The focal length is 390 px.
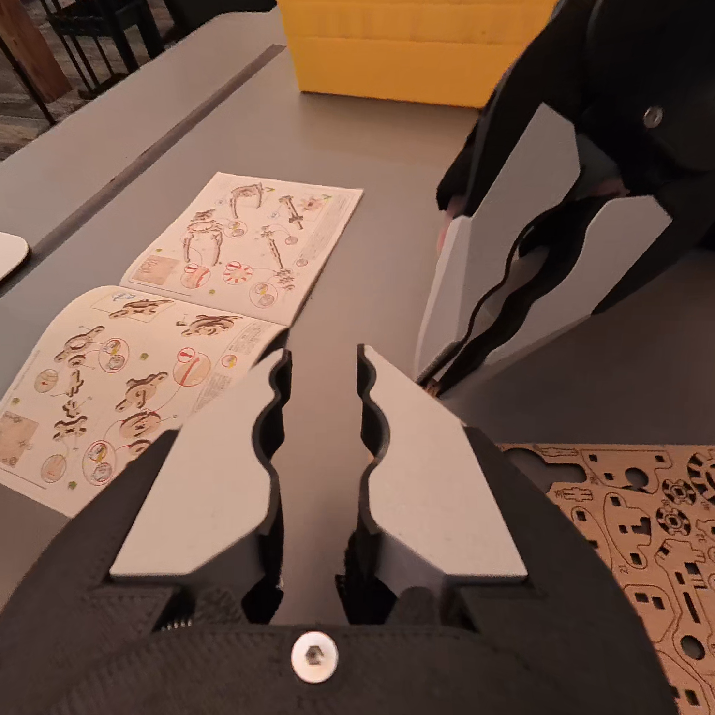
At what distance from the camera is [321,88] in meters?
0.447

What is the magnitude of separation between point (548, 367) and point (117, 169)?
42.5 cm

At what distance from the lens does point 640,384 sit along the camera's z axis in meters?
0.220

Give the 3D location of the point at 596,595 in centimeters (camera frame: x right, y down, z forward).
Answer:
(3.7, 3.7, 6.1)

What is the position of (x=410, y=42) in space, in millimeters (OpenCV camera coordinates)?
(45, -284, 384)

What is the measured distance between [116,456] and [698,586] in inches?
10.55

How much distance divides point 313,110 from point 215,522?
468mm

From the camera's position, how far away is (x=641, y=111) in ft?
0.460

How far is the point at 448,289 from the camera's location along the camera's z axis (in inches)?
5.92

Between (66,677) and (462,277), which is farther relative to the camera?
(462,277)

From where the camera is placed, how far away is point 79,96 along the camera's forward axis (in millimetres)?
2319

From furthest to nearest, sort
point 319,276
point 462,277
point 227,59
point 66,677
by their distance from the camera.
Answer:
point 227,59, point 319,276, point 462,277, point 66,677

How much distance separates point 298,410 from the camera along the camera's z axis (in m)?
0.216

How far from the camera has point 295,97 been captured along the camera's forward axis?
0.453m

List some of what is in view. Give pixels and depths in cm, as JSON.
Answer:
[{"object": "open instruction booklet", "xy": [184, 338], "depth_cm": 22.7}]

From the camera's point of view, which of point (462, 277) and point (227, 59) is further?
point (227, 59)

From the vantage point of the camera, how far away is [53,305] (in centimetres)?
27.2

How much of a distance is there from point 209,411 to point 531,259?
15.2 centimetres
